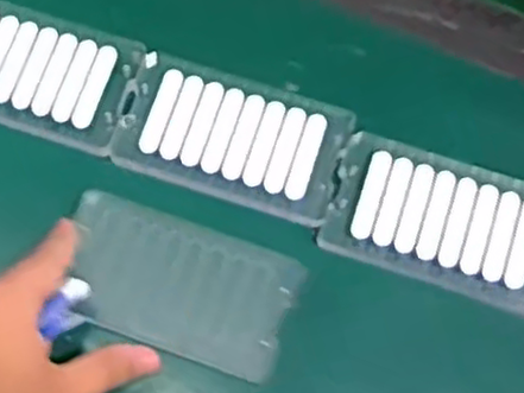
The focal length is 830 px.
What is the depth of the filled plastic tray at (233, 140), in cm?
45.4
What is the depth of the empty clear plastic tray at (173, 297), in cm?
43.5
